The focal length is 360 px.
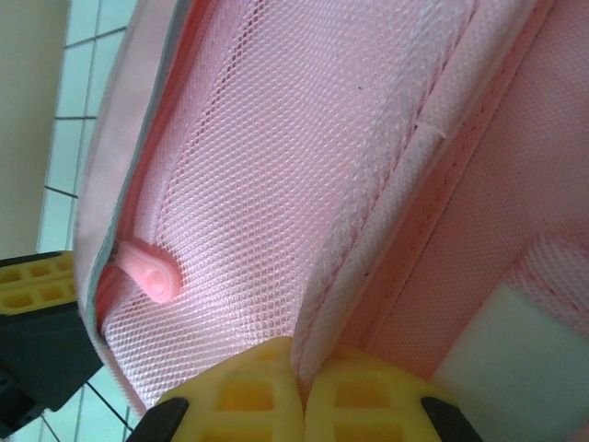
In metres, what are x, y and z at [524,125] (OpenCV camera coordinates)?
(0.052, -0.022, 0.081)

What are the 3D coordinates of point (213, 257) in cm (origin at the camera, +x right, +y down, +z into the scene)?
(-2.8, 1.1, 12.5)

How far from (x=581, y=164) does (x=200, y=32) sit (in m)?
0.117

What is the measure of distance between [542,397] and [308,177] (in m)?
0.076

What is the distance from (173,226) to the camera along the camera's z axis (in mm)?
135

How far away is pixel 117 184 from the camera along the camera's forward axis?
0.135 meters

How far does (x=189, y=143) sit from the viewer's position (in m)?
0.130

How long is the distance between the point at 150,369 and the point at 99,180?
0.239 ft

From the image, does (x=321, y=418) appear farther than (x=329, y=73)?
No

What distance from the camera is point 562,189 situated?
0.078 m

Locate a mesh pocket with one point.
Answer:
[249, 176]

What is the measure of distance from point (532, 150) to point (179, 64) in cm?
11.1

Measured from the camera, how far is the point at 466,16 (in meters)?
0.071

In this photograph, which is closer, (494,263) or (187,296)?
(494,263)

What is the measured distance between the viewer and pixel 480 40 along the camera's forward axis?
71 millimetres

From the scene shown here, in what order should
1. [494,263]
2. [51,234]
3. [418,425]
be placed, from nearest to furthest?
[418,425]
[494,263]
[51,234]

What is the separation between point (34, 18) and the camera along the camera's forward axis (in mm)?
528

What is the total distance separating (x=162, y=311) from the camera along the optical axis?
0.135 m
